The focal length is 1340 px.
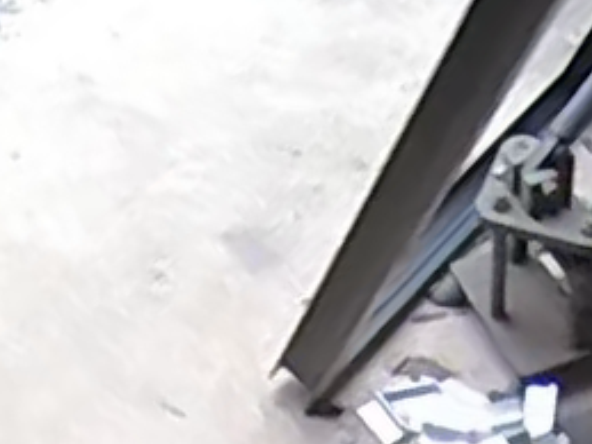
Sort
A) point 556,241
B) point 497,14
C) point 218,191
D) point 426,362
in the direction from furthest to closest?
point 218,191 → point 426,362 → point 556,241 → point 497,14

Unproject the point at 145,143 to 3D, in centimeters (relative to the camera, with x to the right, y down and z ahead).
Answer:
(-24.3, -12.7, 216.7)

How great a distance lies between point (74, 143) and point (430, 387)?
757 millimetres

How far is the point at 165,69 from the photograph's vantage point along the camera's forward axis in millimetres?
2314

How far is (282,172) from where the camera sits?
6.864 ft

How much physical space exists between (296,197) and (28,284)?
41.6 cm

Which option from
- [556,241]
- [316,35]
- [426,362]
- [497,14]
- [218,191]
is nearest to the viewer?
[497,14]

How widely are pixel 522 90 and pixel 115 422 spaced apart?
0.942 metres

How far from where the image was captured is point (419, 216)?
1.450 m

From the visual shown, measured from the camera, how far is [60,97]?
2.246 meters

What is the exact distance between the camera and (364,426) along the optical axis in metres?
1.716

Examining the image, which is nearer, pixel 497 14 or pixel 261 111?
pixel 497 14

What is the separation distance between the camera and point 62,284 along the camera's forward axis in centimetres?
191.9

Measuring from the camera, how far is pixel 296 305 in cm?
176.1

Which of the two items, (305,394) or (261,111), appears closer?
(305,394)

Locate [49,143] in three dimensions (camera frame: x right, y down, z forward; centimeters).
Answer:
(-39.4, -12.6, 215.4)

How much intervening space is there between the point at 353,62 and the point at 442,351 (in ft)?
2.249

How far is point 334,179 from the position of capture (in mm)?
2049

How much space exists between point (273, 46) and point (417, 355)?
2.556 feet

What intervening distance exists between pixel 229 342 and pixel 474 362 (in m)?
0.331

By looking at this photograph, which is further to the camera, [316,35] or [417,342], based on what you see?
[316,35]

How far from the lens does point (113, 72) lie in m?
2.298

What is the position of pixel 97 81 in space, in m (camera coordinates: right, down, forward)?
(-0.337, -0.239, 2.281)
